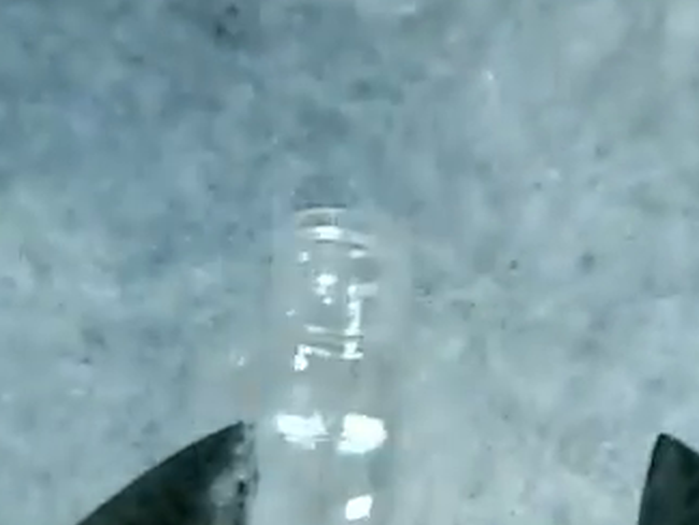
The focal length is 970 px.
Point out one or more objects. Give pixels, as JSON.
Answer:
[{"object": "clear capless bottle", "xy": [325, 407]}]

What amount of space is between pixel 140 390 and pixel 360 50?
68 millimetres

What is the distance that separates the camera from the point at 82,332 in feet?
0.526

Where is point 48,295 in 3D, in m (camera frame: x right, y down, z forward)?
(-0.049, 0.005, 0.158)

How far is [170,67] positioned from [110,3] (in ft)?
0.040

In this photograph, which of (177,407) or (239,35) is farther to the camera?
(177,407)

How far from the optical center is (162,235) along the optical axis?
0.503ft

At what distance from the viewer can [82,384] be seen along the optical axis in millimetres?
164

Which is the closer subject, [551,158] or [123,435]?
[551,158]

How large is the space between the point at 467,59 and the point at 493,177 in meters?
0.019

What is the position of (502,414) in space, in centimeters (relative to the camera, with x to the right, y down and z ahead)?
(2.6, 2.6, 16.4)

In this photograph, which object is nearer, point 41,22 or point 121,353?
point 41,22

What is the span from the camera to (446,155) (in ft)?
0.482

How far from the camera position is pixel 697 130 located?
5.69 inches

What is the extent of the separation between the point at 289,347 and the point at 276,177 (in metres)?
0.029

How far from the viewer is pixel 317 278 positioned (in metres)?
0.155

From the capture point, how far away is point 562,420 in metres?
0.164

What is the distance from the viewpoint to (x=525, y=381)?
0.161m
